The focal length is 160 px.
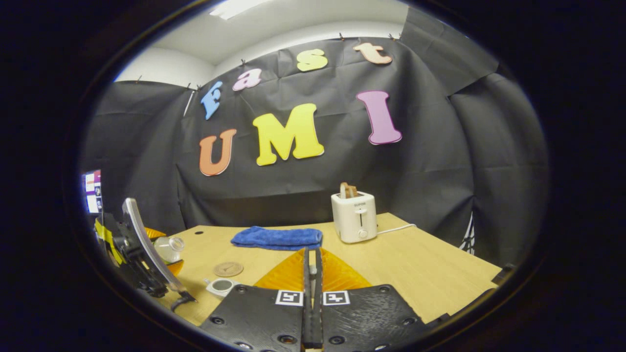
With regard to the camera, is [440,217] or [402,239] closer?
[402,239]

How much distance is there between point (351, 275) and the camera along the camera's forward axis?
0.088 m

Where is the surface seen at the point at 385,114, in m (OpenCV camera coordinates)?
(0.321, -0.338, 0.607)

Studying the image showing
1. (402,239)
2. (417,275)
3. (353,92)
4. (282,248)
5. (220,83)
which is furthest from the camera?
(220,83)

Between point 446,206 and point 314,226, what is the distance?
0.643 m

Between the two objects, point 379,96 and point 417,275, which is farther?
point 379,96

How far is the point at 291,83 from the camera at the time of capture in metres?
0.778

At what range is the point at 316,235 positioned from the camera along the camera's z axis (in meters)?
0.506

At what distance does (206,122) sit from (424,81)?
4.723ft

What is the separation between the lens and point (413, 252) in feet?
1.010

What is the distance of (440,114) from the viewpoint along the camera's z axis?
0.509 meters

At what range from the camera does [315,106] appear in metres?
0.729

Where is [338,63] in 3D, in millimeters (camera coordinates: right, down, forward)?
(143, -826, 711)

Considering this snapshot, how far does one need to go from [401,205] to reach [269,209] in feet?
2.090

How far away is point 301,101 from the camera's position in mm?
752

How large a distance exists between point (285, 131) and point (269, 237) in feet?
1.870

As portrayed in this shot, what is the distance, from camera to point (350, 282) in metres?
0.079

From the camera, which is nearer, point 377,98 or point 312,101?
point 377,98

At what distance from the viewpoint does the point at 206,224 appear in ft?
2.734

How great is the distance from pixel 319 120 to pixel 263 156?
347mm

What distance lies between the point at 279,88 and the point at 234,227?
38.52 inches

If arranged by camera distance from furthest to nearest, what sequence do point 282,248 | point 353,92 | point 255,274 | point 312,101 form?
point 312,101 > point 353,92 > point 282,248 > point 255,274

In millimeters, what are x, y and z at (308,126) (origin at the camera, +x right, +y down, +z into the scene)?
(-31, -298, 729)
